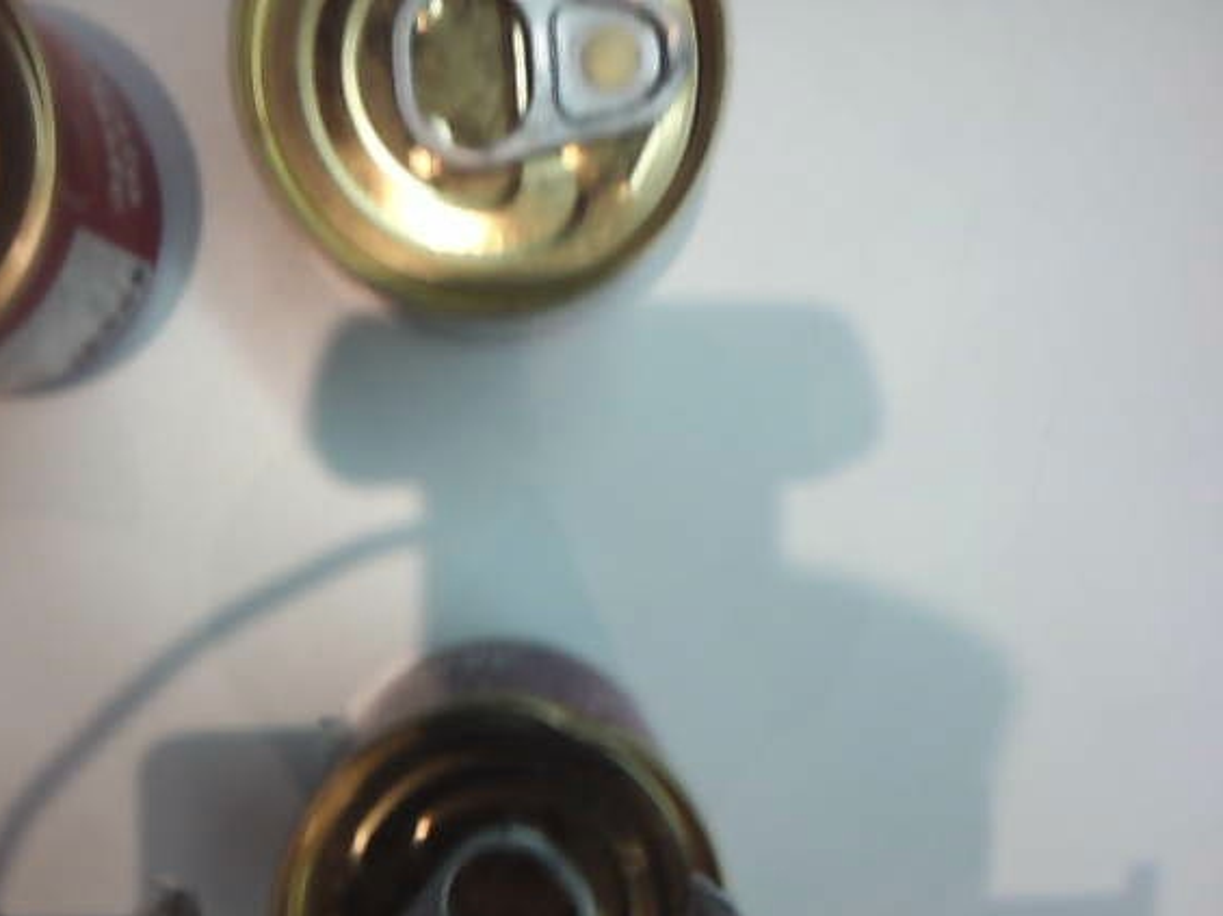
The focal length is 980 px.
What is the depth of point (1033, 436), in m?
0.15
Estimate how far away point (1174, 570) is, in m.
0.15
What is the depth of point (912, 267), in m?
0.15
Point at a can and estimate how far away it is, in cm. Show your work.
Location: (483, 156)
Edge pixels: (262, 159), (704, 159)
Apparent size = 704 - 262 = 442 px
True size ≈ 4.9 cm
Distance from the camera = focal length × true size / apparent size = 980 × 4.9 / 442 = 10.9 cm
